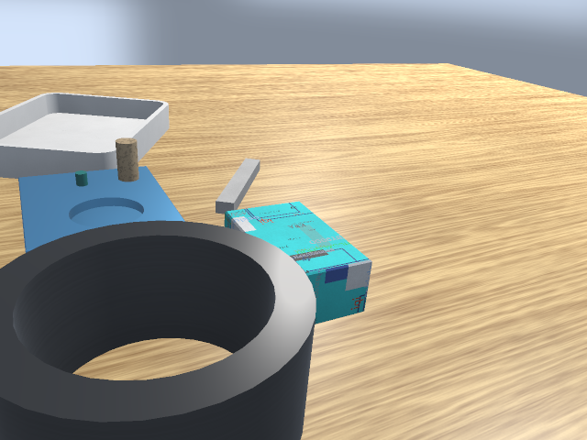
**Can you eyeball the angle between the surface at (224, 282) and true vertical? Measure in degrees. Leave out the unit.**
0

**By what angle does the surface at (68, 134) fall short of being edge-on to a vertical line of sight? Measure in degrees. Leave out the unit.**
90

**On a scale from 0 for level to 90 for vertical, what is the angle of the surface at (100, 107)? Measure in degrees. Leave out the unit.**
90

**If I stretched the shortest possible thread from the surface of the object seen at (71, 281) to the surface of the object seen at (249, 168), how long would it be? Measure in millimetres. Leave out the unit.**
110

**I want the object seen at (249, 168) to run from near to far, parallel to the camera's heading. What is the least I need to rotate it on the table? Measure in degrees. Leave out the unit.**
5

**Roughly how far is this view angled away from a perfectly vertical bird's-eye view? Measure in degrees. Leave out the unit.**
65

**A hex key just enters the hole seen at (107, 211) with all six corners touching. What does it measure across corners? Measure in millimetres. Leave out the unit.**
39

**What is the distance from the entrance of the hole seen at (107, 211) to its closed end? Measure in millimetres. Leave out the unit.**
6

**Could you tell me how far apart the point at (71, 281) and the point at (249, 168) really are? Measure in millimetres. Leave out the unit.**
215

